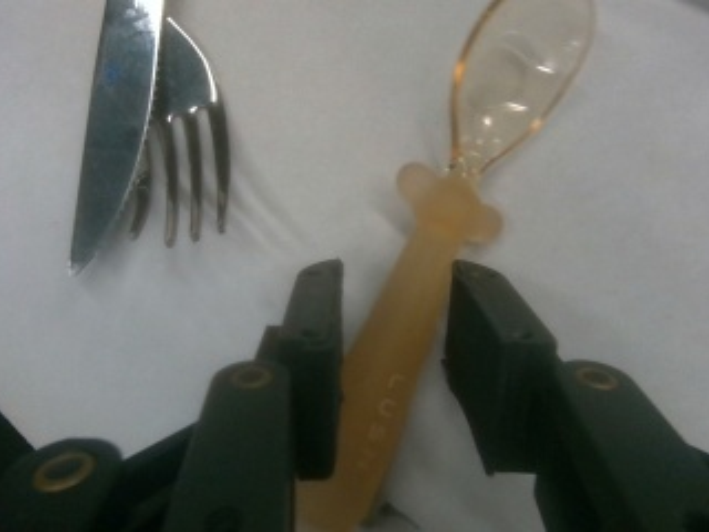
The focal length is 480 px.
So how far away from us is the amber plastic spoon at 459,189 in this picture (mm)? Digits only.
100
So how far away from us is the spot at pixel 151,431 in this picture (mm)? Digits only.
109
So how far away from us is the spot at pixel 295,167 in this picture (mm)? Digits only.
117
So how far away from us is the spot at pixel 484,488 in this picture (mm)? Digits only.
105
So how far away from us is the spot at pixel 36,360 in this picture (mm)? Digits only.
111
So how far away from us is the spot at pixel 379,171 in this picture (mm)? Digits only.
116
